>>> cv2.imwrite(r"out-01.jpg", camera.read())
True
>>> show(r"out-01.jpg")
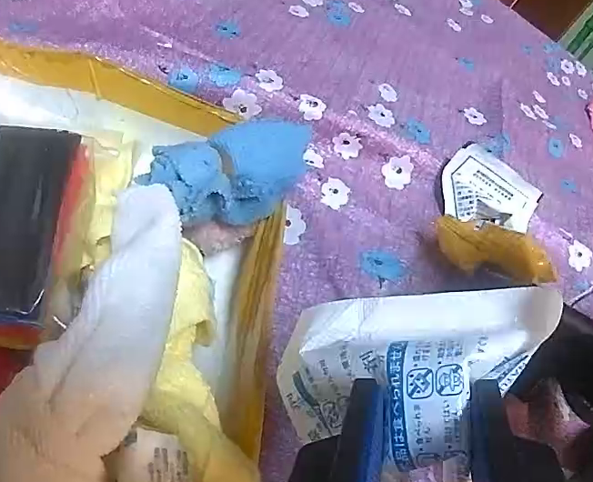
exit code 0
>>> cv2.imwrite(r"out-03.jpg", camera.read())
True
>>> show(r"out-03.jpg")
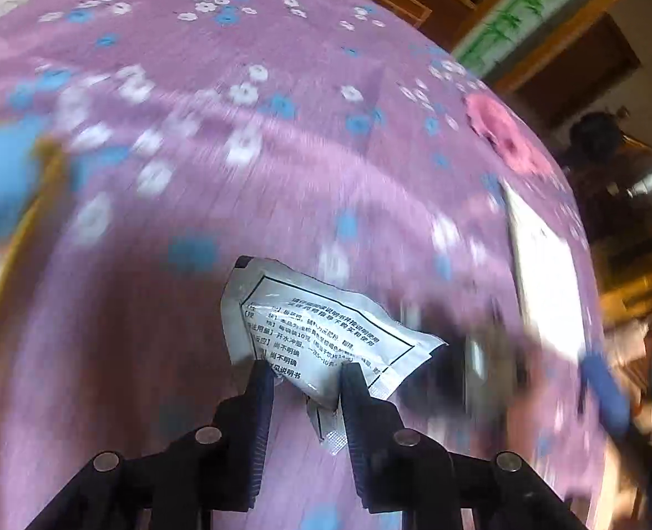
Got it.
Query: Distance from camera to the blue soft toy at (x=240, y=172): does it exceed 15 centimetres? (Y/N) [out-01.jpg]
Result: Y
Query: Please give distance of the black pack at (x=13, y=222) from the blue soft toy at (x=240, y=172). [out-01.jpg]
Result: 9.5 centimetres
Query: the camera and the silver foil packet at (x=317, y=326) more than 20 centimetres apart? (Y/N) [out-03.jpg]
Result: N
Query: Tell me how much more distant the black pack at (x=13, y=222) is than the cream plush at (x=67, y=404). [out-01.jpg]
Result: 3.1 centimetres
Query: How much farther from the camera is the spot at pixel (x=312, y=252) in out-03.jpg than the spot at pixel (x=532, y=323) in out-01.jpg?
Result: 8.6 centimetres
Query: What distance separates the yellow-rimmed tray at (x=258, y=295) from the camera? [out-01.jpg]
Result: 22.8 centimetres
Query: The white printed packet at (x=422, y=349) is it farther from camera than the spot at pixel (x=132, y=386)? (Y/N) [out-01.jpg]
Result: N
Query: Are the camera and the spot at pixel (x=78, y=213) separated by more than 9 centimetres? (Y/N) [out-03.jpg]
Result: Y
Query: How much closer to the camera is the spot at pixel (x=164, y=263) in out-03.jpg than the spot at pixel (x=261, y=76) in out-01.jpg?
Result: 22.2 centimetres
